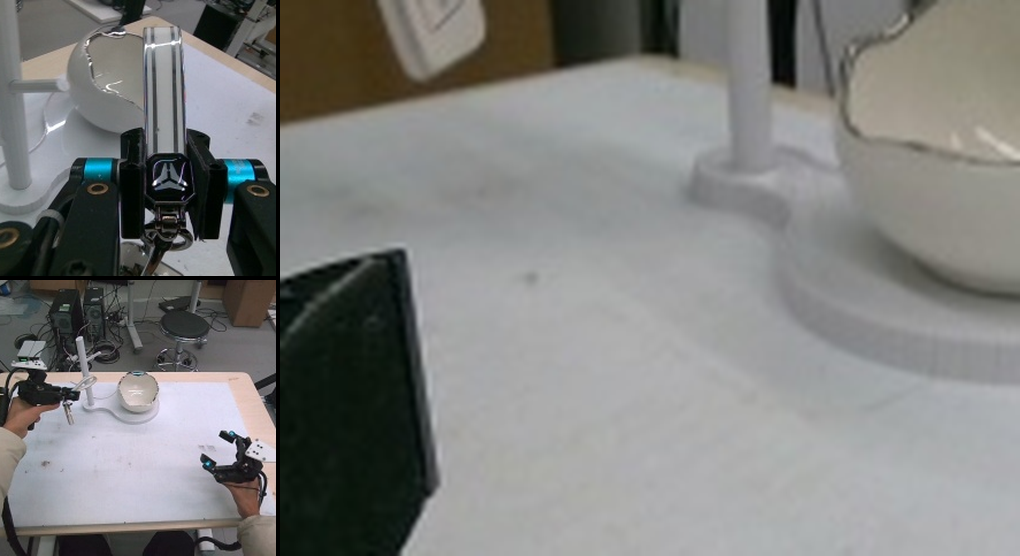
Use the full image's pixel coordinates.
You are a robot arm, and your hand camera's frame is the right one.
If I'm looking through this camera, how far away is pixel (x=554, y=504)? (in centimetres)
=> roughly 29.0cm
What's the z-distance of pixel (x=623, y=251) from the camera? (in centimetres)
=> roughly 44.9cm
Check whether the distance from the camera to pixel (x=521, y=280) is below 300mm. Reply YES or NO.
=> NO
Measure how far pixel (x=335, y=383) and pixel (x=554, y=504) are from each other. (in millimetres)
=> roughly 217mm
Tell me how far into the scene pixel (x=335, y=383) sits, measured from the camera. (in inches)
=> roughly 3.2in
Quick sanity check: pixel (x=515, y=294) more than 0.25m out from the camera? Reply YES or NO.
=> YES
